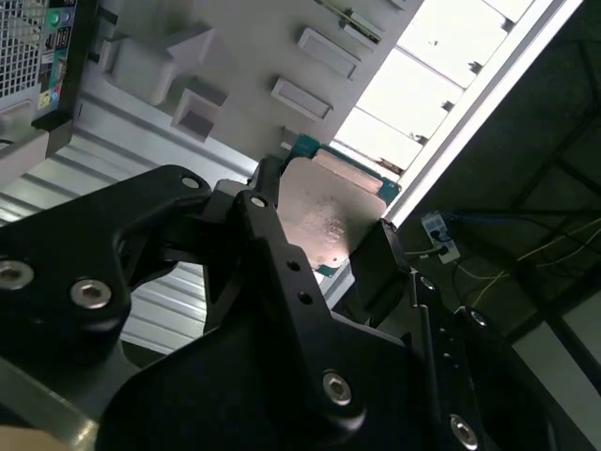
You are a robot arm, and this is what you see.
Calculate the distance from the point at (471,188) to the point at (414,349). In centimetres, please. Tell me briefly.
Best guess: 133.9 cm.
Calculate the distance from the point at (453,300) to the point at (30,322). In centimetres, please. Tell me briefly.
Best guess: 173.6 cm.
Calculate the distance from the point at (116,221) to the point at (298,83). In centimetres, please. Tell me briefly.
Best guess: 29.5 cm.
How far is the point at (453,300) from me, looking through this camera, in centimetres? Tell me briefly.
Depth: 160.6 cm.
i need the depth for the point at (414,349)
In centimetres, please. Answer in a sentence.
It's about 9.0 cm away.
